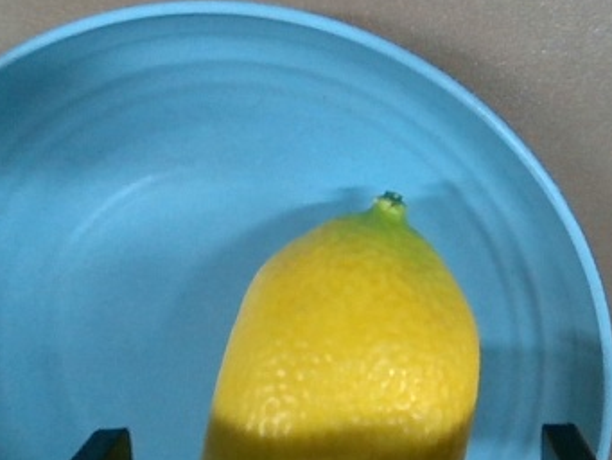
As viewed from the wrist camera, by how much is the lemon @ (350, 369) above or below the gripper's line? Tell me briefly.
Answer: Go 1 in up.
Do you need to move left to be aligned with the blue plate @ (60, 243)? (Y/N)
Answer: Y
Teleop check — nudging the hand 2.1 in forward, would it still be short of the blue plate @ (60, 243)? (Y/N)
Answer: N
